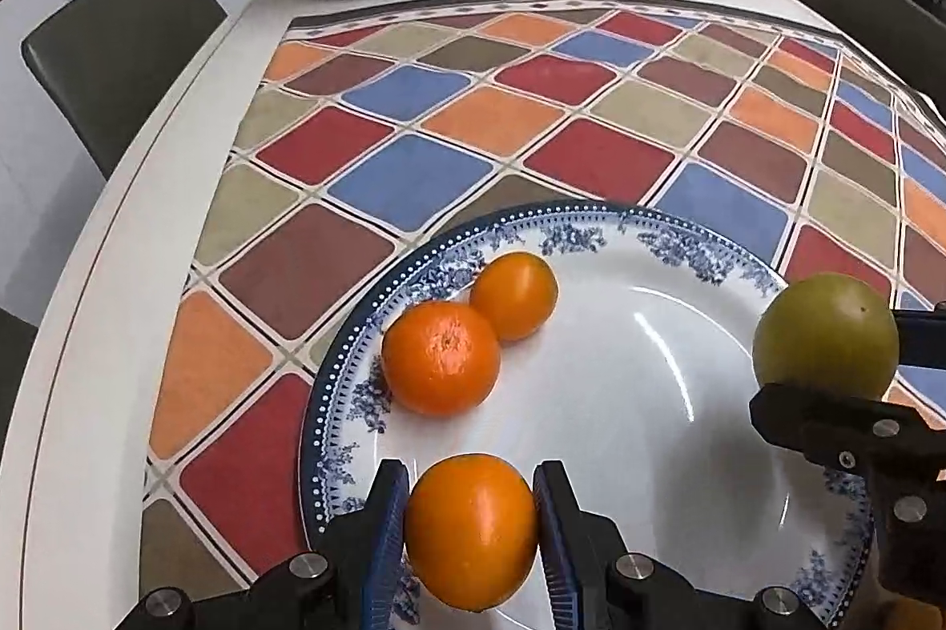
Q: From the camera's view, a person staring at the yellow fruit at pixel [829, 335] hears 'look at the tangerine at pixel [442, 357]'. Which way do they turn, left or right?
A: left
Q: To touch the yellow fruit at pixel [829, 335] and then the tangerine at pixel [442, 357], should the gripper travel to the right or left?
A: left
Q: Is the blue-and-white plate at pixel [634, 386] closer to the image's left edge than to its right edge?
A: no
